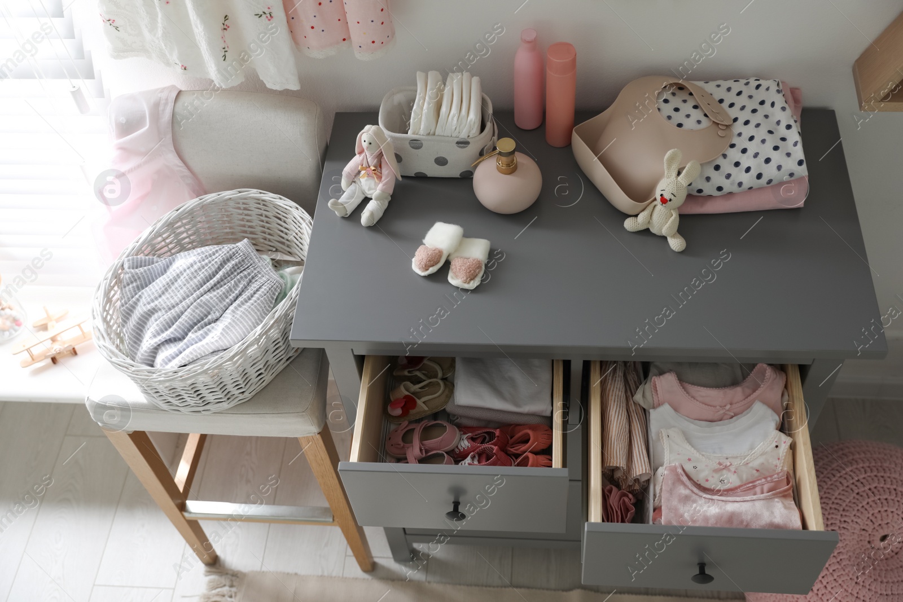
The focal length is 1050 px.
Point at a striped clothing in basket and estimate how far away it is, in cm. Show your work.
Position in the image: (194, 302)
Edges: (122, 329), (275, 275)
Size in pixels = √((275 − 122)² + (329 − 275)²) = 162 px
Physical size ≈ 27.0 cm
Depth = focal length × physical size / size in pixels = 1050 × 27.0 / 162 = 175.0 cm
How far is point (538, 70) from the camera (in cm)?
170.3
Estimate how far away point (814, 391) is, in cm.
164.2
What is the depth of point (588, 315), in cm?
155.9
